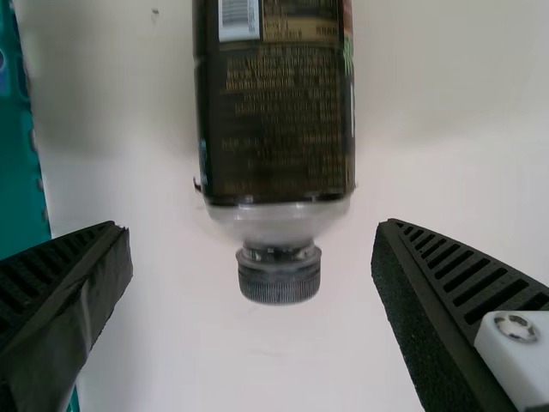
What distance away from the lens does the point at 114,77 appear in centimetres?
17.6

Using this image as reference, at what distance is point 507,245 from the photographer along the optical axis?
0.673ft

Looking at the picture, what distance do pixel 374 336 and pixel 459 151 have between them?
0.408 ft

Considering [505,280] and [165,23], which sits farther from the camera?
[165,23]

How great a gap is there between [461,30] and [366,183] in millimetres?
97

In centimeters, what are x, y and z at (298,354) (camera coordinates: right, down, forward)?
(1.5, 9.7, 21.0)

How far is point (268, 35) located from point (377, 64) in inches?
3.45

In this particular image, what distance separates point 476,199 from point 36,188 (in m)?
0.249

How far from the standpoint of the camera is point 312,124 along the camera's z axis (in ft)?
0.410

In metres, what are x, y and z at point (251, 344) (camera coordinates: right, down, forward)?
(-0.014, 0.089, 0.207)

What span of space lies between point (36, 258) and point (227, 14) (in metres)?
0.100

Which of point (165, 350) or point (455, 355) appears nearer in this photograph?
point (455, 355)

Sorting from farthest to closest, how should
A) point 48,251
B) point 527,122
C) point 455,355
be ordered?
point 527,122 > point 48,251 > point 455,355

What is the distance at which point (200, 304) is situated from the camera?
0.201 metres

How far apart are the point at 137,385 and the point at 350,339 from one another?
0.449 feet

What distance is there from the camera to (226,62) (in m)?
0.121

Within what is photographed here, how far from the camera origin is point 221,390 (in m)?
0.212

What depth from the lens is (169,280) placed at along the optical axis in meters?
0.197

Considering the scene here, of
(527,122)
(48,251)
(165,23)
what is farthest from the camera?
(527,122)

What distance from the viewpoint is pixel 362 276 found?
0.203 meters

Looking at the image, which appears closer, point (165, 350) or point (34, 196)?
point (34, 196)

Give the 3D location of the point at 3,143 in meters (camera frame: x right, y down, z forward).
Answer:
(-0.125, -0.026, 0.153)

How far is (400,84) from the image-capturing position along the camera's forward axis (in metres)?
0.184
